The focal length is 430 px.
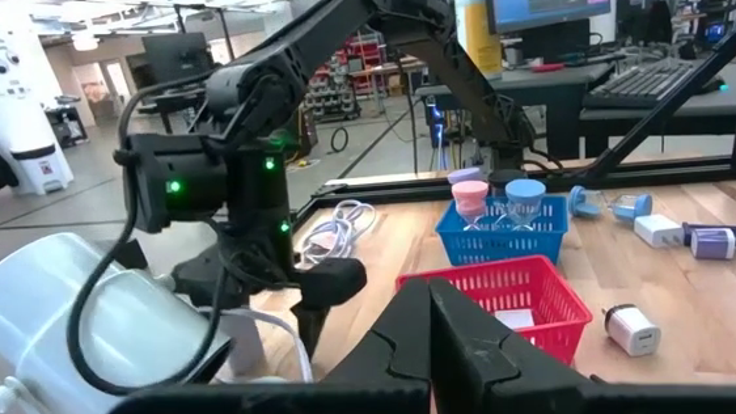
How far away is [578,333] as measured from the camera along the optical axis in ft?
1.046

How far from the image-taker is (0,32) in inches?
172.36

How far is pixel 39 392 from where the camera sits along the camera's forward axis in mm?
277

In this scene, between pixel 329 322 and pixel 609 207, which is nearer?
pixel 329 322

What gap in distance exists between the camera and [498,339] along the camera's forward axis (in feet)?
0.230

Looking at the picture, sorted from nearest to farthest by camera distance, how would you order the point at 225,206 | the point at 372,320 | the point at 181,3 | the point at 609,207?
the point at 225,206 → the point at 372,320 → the point at 609,207 → the point at 181,3

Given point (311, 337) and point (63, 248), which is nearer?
point (63, 248)

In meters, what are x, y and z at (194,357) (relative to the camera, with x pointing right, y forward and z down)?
(-0.120, 0.297, 0.104)

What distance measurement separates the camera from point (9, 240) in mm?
3507

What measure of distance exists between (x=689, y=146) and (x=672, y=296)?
0.581 metres

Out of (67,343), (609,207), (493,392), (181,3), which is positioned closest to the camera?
(493,392)

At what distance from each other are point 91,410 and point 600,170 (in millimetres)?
721

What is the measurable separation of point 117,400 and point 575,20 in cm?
132.4

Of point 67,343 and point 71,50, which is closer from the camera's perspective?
point 67,343

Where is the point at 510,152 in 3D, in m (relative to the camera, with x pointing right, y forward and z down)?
(0.242, 0.711, -0.092)

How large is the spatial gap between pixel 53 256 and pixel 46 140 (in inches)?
213.66

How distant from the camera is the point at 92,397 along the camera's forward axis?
0.269 meters

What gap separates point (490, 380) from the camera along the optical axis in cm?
5.9

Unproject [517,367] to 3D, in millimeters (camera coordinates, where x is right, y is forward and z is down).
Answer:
(22, 61, 24)

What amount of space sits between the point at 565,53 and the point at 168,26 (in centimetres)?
455.1

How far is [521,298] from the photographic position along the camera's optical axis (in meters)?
0.420

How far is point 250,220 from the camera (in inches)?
14.19

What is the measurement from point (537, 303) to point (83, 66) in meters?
5.885
